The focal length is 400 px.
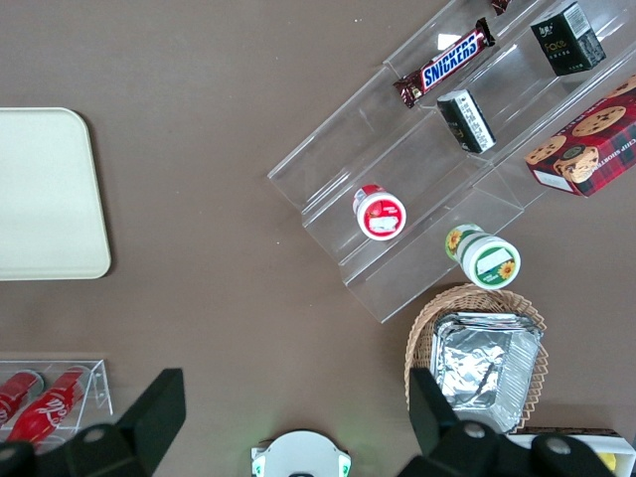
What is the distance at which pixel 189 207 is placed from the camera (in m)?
0.591

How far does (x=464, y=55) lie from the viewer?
0.474 metres

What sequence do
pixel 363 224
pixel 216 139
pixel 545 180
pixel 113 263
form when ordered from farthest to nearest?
pixel 113 263 → pixel 216 139 → pixel 545 180 → pixel 363 224

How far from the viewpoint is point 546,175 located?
0.479m

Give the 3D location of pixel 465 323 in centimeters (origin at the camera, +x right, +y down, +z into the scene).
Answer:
(21.6, 13.4, 60.3)

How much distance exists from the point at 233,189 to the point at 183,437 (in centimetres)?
48.9

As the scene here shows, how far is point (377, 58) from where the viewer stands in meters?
0.539

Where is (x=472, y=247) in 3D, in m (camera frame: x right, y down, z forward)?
(0.148, 0.012, 0.394)

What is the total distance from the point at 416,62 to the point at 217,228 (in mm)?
371

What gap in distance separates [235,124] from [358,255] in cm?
26.0

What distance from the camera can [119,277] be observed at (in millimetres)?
623

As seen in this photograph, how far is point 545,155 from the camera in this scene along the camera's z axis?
18.92 inches

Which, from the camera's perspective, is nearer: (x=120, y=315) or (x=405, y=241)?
(x=405, y=241)

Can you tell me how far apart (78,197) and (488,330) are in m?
0.643

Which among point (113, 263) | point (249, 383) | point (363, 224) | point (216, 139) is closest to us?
point (363, 224)

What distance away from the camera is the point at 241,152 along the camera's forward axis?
570 millimetres

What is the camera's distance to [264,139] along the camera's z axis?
566 millimetres

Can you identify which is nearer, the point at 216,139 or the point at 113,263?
the point at 216,139

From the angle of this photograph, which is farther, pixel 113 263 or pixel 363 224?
pixel 113 263

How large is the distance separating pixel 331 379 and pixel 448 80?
1.668ft

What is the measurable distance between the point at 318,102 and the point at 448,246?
0.877 feet

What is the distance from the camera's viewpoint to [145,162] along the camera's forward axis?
56.9 centimetres

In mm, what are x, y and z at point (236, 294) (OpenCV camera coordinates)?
(-142, 96, 637)
